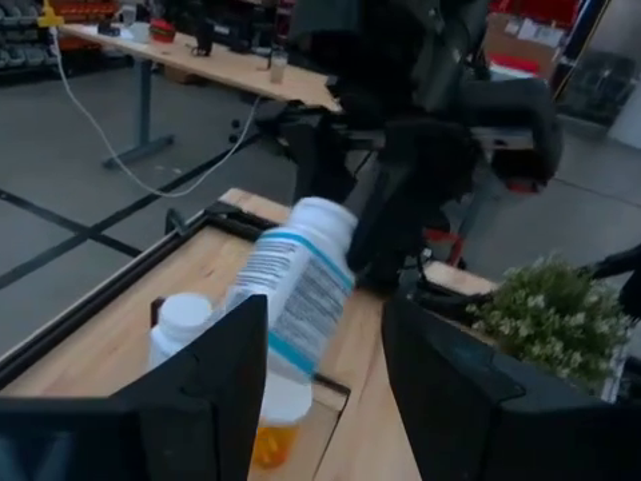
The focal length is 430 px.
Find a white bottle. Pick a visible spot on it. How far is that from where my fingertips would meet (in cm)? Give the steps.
Where the fingertips would meet: at (332, 319), depth ~ 11.0 cm
White bottle: at (297, 271), depth ~ 19.9 cm
Ahead = object depth - fingertip depth = 19.9 - 11.0 = 8.9 cm
Right of the fingertips ~ -0.8 cm
Down from the fingertips ~ -0.6 cm
Total distance = sqrt(ahead**2 + right**2 + down**2) = sqrt(8.9**2 + (-0.8)**2 + (-0.6)**2) = 9.0 cm
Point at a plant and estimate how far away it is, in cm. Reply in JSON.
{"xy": [552, 315], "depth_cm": 53.7}
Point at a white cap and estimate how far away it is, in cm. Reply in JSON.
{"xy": [287, 394], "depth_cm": 30.9}
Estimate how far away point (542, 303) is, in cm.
54.8
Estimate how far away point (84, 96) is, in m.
3.65
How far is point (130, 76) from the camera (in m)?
4.37
